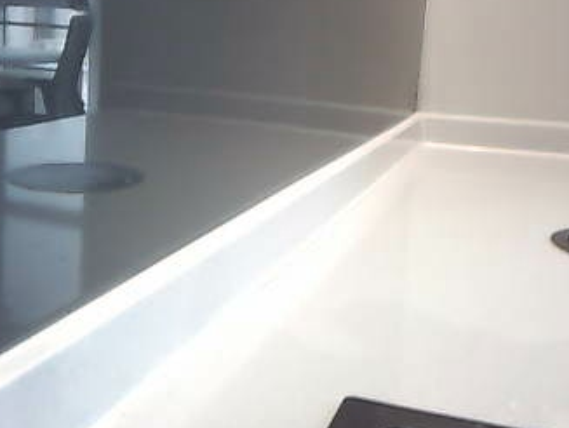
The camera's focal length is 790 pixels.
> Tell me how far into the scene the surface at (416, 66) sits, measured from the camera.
123.1 cm
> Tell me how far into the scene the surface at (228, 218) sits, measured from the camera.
59.4 cm
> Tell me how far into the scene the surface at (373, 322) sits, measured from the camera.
53.6 cm
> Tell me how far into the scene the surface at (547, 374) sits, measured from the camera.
46.7 cm
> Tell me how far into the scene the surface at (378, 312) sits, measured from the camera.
55.5 cm
